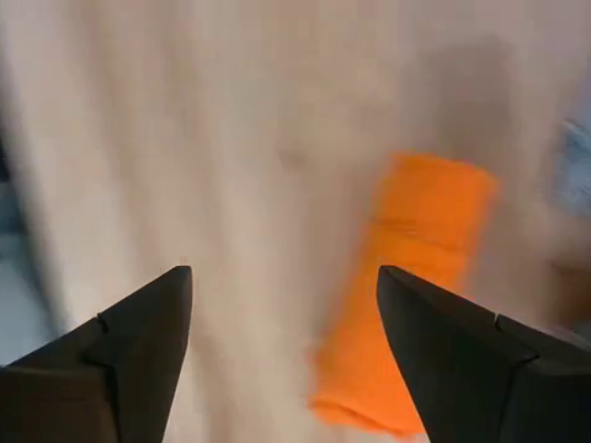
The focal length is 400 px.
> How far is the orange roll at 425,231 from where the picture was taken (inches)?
7 inches
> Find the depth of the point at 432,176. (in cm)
17 centimetres
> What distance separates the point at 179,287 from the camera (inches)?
3 inches
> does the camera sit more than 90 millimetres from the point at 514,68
yes
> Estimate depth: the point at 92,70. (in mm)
259 millimetres
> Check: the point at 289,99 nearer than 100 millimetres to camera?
no
